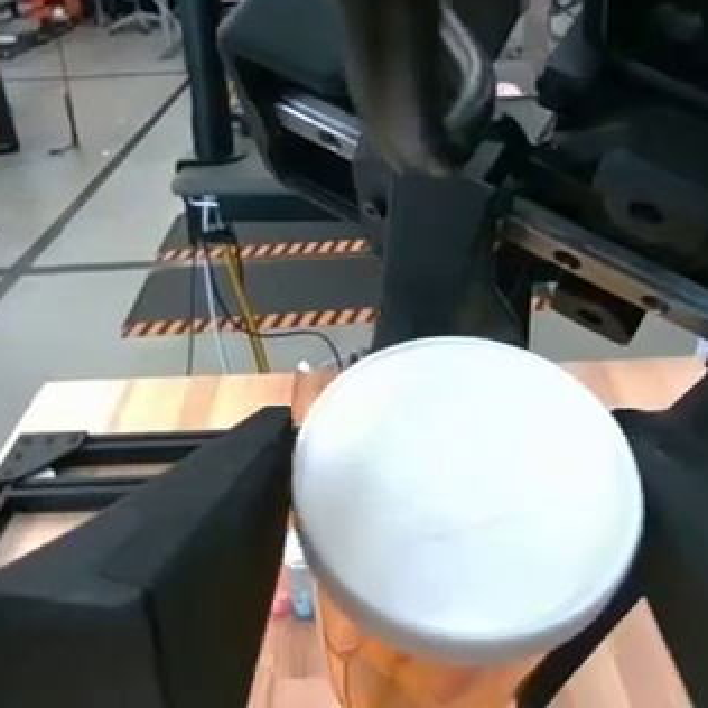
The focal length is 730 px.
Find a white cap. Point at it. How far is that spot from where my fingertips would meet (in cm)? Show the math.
Where the fingertips would meet: at (454, 438), depth ≈ 11.0 cm
White cap: at (467, 498), depth ≈ 8.9 cm
Forward = object depth - fingertip depth = 8.9 - 11.0 = -2.1 cm
Right of the fingertips ≈ 0.0 cm
Down from the fingertips ≈ 0.4 cm
Total distance = √(forward² + right² + down²) = √((-2.1)² + 0.0² + 0.4²) = 2.1 cm
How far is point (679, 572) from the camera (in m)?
0.09
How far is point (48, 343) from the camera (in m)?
2.35
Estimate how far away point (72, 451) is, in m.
0.62
